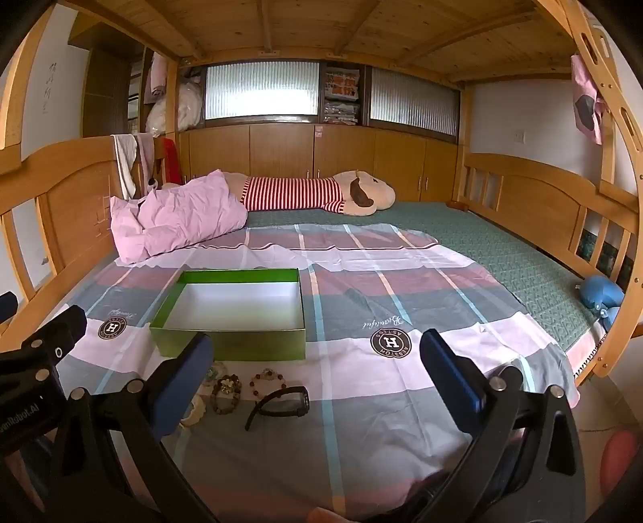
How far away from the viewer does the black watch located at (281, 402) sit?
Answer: 12.8 inches.
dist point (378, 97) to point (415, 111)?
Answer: 11.3 inches.
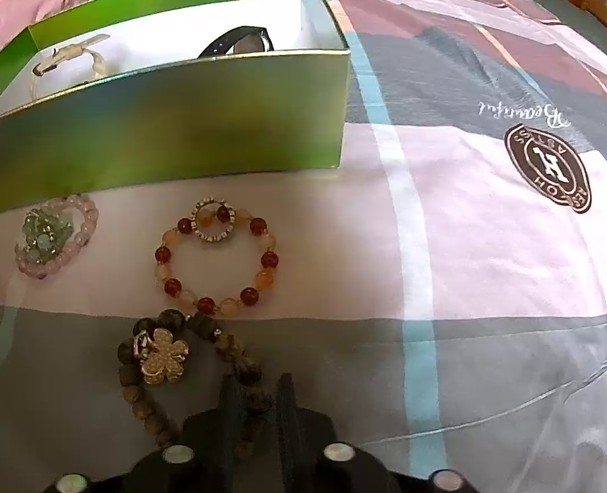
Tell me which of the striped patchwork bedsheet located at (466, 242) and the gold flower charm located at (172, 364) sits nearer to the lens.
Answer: The gold flower charm.
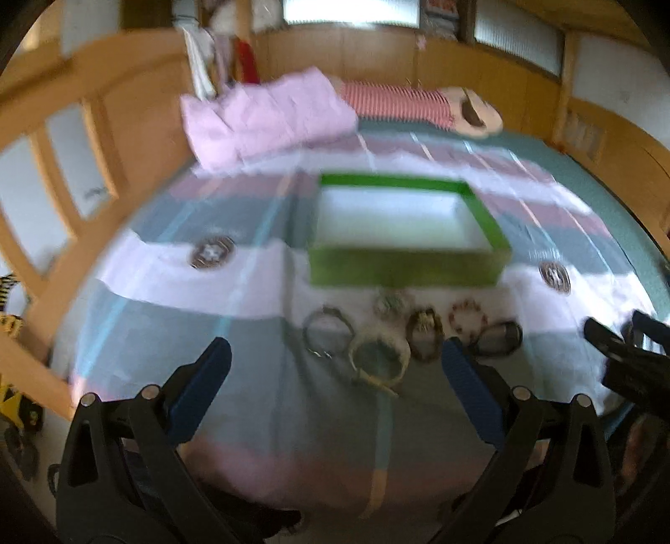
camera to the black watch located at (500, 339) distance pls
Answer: 10.9 inches.
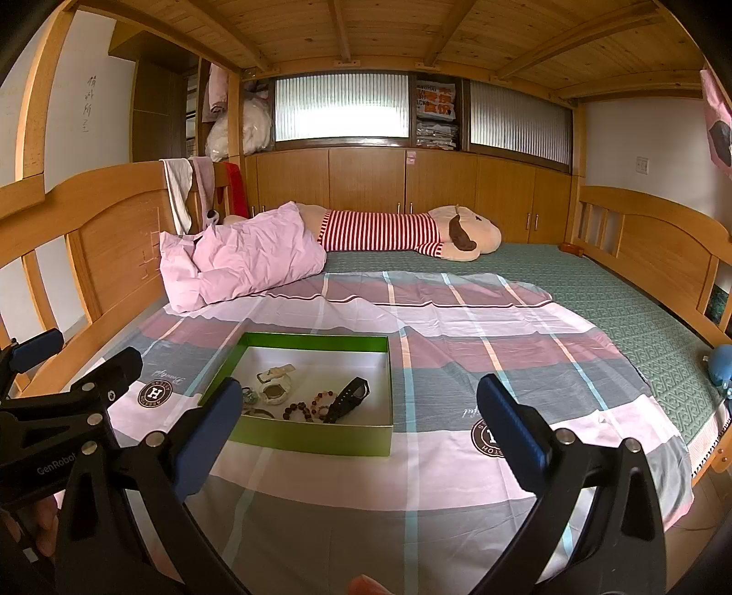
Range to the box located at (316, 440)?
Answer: 13.2 inches.
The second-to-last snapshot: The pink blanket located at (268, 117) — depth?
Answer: 25.1 inches.
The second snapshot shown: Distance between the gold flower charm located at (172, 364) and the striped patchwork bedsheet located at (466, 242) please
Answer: 5.9 inches.
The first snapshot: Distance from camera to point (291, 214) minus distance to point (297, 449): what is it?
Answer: 37.2 inches.
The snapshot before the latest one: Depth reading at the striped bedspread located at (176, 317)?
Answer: 11.9 inches.
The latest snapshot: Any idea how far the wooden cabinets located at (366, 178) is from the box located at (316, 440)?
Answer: 49.8 inches.
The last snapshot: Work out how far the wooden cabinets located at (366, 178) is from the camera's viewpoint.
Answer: 52.1 inches.
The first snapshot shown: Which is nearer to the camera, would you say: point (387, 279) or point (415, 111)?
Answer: Point (387, 279).
